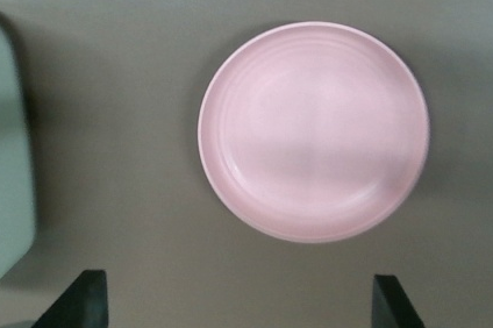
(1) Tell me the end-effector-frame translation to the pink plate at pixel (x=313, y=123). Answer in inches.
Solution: 2.0 inches right, 1.8 inches up and 9.7 inches forward
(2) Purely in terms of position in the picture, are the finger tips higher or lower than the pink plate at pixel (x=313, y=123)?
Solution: Lower
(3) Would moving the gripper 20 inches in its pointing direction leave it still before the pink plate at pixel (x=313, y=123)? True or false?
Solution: False
